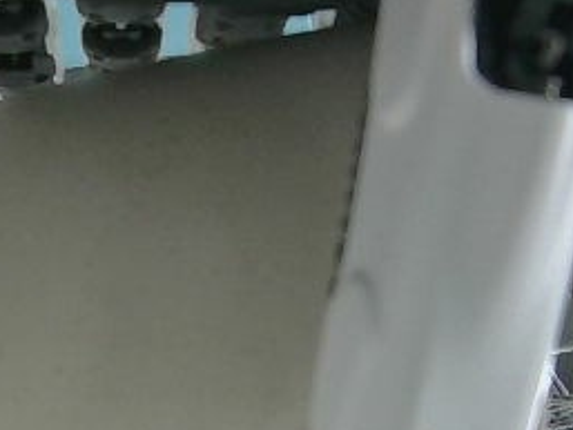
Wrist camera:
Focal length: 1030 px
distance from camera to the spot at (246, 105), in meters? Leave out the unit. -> 0.124
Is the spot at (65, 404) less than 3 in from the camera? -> nope
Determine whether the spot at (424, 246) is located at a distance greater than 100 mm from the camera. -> nope
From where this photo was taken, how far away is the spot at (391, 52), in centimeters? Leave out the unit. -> 8.2
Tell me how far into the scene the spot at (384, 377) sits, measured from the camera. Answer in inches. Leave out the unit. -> 3.3
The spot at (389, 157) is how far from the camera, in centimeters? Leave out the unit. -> 8.2
